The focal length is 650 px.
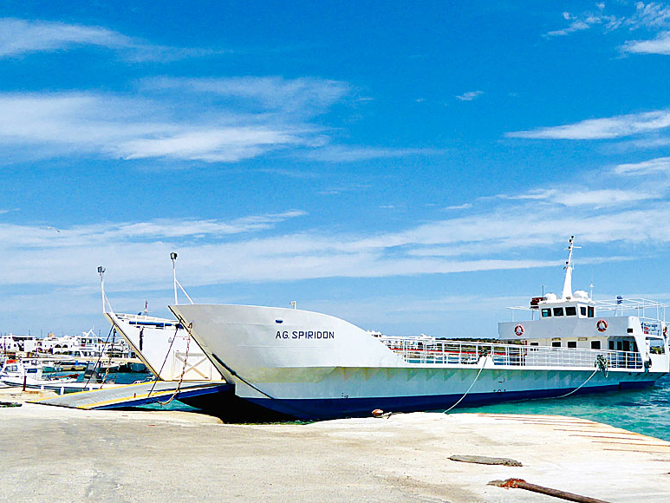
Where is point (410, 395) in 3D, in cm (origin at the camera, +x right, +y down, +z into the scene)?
(286, 544, 2461)

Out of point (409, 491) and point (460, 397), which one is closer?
point (409, 491)

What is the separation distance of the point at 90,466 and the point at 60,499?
8.39 feet

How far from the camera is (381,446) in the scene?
14.3m

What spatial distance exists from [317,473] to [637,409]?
880 inches

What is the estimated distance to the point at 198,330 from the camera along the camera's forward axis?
20.9 meters

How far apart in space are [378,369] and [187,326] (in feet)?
22.5

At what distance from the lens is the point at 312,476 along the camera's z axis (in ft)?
33.0

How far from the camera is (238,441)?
1449cm

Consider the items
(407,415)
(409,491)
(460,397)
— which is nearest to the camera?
(409,491)

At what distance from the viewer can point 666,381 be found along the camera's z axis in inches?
2028

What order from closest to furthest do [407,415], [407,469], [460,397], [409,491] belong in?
[409,491]
[407,469]
[407,415]
[460,397]

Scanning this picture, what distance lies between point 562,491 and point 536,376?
2163 cm

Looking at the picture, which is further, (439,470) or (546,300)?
(546,300)

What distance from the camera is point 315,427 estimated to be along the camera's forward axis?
18.4 meters

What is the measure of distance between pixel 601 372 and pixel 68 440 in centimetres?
2747

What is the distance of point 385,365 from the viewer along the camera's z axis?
23.1 m

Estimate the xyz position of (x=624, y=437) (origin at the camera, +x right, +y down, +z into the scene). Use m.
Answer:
(7.76, 4.99, 17.41)

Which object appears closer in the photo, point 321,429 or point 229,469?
point 229,469

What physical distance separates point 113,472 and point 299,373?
11.8m

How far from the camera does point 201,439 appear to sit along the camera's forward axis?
14.9 m

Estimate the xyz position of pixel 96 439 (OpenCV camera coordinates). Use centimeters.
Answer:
(-520, 410, 1421)

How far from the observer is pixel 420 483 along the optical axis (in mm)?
9760
